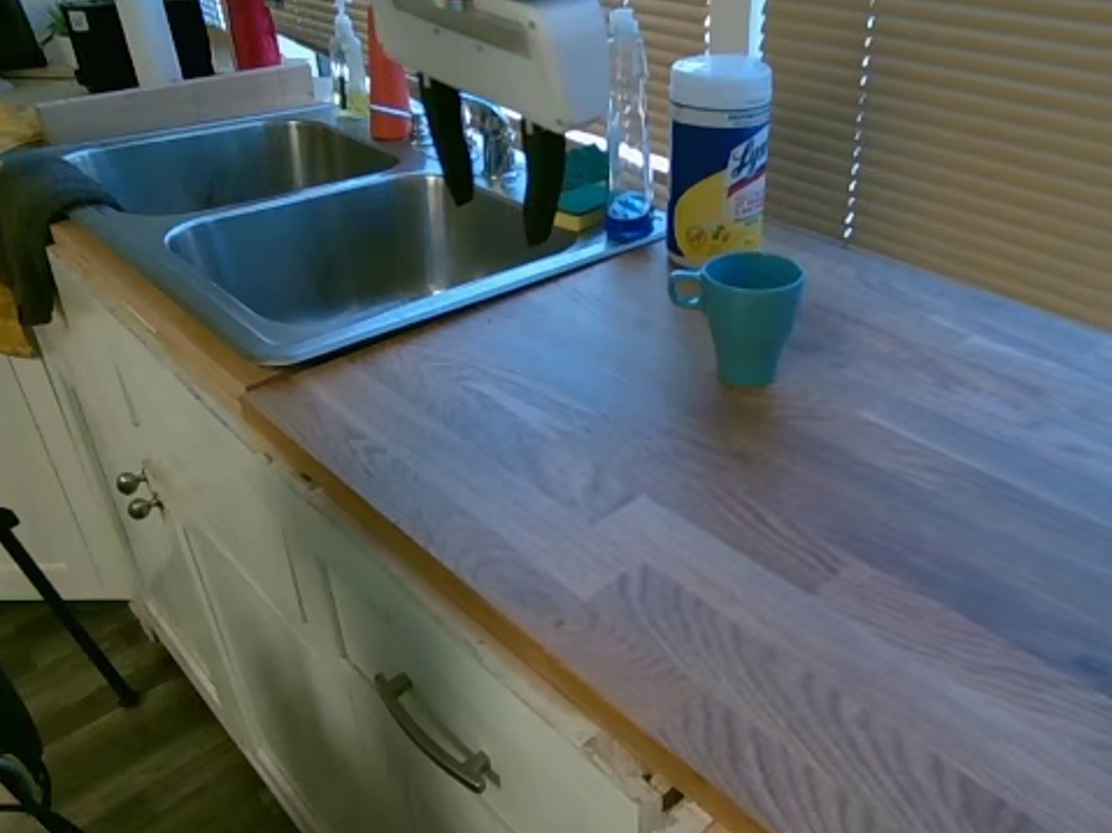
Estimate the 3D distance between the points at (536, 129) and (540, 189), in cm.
4.4
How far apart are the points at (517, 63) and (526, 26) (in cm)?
2.4
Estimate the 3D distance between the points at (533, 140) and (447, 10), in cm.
9.7
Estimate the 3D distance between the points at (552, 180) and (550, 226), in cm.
3.7
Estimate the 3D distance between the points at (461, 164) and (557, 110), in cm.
15.3
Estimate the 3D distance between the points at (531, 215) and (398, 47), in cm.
15.0
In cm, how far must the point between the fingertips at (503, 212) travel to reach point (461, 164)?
4.8
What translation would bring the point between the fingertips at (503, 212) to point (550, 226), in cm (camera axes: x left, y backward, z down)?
-3.6, 2.9, 1.6
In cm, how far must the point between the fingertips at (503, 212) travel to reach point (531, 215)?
5.2
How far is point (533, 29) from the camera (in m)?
0.514
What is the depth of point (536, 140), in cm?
57.2
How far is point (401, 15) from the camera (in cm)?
60.7
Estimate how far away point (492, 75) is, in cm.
56.3
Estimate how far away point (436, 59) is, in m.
0.600
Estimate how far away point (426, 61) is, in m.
0.609
